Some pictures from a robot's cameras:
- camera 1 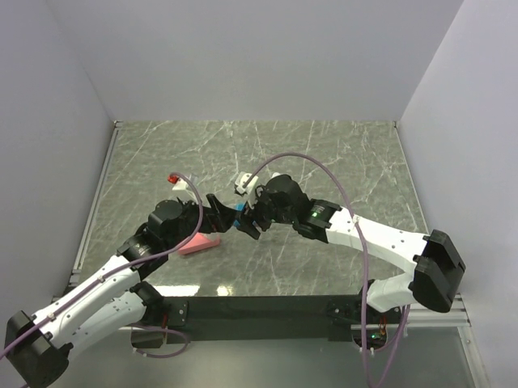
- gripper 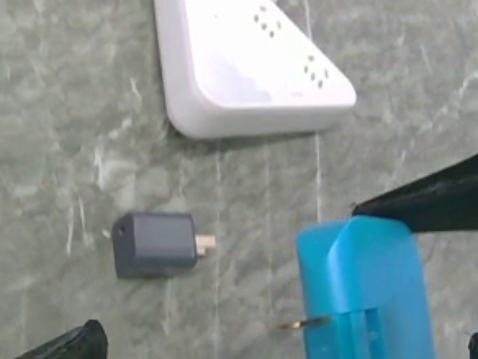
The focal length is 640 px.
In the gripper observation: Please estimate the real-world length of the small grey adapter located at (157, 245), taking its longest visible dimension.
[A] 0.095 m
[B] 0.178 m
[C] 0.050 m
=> C
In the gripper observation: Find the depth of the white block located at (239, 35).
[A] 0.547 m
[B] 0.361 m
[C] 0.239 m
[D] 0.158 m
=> B
